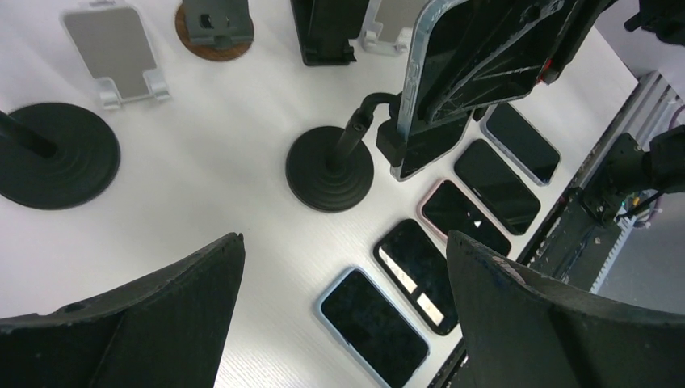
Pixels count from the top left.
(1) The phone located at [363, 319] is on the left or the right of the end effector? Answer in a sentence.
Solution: Aligning the TCP with the phone located at [363, 319] requires a shift to the right.
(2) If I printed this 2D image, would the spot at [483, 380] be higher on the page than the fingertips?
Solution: No.
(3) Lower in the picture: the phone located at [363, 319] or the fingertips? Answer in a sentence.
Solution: In the picture, the phone located at [363, 319] appears lower than the fingertips.
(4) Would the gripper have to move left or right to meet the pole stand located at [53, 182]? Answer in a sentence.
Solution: To reach the pole stand located at [53, 182], the hand has to go left.
